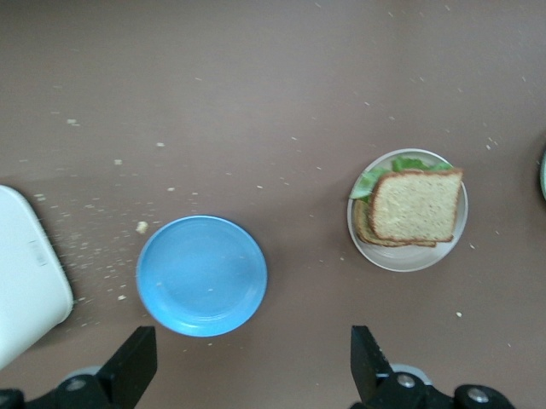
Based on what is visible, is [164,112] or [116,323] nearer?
[164,112]

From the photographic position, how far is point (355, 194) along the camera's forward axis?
0.486 m

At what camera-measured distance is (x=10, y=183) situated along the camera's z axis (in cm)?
48.6

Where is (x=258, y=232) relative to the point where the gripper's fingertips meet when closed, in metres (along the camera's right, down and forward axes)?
(-0.018, -0.024, 0.366)

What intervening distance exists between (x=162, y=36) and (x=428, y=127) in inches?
16.86

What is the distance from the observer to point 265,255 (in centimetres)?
53.7

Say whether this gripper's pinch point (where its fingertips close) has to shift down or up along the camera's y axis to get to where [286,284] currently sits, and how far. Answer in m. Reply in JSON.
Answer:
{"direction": "down", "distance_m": 0.064}

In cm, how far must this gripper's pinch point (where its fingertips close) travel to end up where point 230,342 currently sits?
42.9

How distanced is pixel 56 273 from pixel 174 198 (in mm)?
203

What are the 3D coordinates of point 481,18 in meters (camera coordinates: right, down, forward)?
(0.318, -0.293, 0.506)

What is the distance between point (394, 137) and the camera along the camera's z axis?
52.5 cm

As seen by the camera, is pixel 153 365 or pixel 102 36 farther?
pixel 102 36

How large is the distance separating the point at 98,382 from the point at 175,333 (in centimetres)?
47.6

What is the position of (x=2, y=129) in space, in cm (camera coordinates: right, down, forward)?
(-39.5, -11.3, 47.5)

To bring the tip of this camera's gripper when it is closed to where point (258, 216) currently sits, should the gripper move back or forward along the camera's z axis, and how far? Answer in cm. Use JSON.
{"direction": "forward", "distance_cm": 36.2}

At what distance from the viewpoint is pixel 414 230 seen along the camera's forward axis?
1.603 feet

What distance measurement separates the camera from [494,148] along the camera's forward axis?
0.539 m

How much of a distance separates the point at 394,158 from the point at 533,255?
1.038 feet

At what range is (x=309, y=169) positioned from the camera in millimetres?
521

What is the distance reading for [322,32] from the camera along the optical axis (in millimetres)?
491

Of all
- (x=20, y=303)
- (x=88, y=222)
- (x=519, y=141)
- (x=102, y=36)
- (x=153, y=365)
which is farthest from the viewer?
(x=519, y=141)

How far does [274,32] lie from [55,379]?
0.654 meters

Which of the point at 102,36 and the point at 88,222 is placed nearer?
the point at 102,36

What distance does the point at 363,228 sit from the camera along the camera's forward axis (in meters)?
0.516

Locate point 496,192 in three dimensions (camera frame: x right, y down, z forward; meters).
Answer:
(0.371, -0.026, 0.552)

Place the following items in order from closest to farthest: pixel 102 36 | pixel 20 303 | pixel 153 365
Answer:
pixel 153 365
pixel 20 303
pixel 102 36

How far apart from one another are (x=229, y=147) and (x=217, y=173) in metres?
0.044
